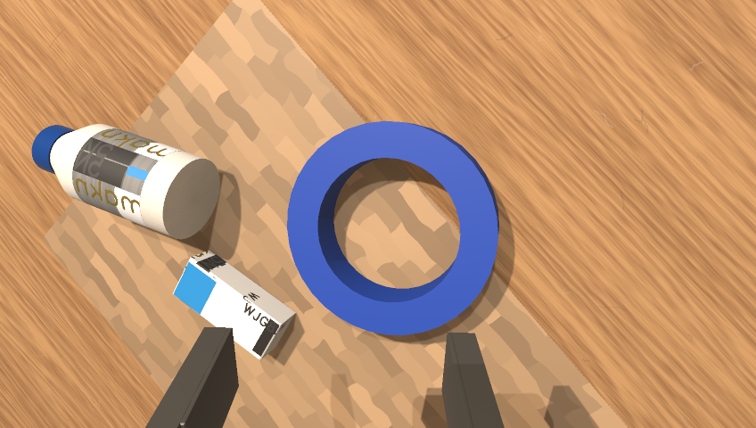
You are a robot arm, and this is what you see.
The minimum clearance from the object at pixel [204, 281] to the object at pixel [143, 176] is 13 millimetres.
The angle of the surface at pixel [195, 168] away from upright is 0 deg.
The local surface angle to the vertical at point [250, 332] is 90 deg.
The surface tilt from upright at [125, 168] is 64 deg.
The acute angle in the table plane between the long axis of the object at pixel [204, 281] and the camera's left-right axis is 31 deg.
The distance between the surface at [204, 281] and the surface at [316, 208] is 89 millimetres.
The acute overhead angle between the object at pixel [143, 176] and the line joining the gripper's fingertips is 15 deg.
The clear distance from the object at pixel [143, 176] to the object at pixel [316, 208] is 58 millimetres.
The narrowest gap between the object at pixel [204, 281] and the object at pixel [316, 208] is 31 millimetres.
